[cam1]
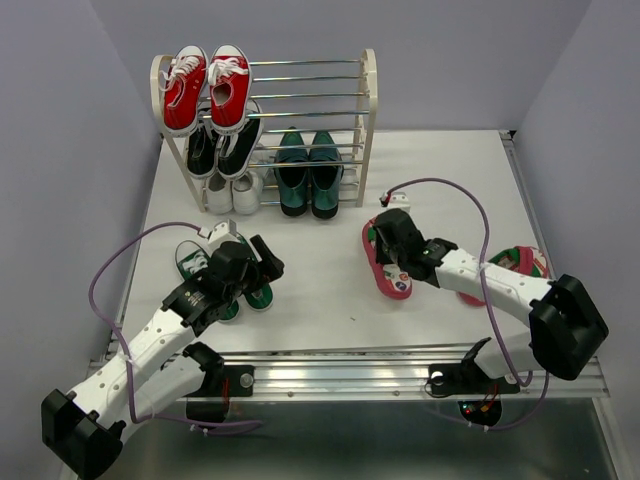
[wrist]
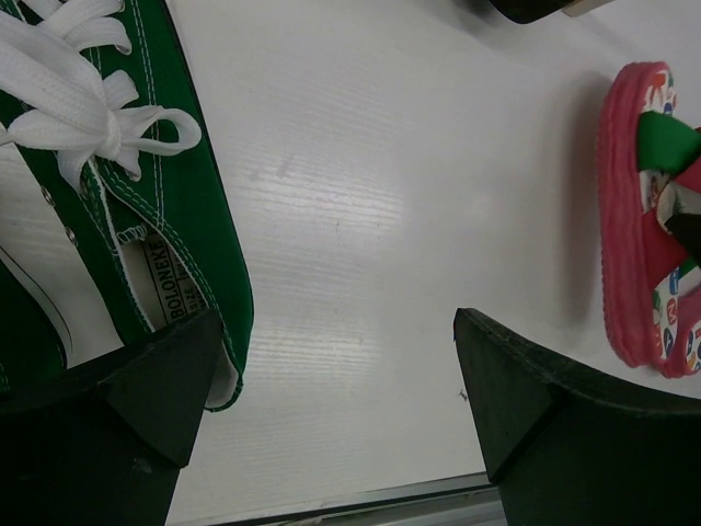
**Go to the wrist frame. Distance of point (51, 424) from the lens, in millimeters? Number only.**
68

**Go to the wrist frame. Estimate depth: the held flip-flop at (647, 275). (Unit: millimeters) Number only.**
324

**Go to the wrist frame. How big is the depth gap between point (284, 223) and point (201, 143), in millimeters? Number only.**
59

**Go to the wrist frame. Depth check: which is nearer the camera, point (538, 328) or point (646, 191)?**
point (646, 191)

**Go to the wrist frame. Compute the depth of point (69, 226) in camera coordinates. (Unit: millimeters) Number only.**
173

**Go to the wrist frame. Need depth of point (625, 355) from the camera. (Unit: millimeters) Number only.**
348

